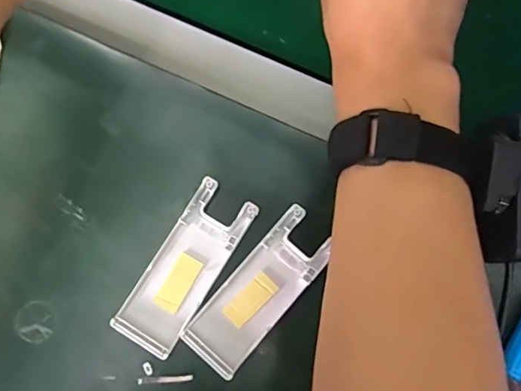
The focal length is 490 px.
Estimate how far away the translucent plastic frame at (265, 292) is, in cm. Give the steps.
Opposite edges: (305, 212), (191, 349)
True span ≈ 10.6 cm
Apparent span = √((305 - 191)² + (349 - 212)²) = 178 px
Depth = focal length · true span / apparent span = 490 · 10.6 / 178 = 29.2 cm
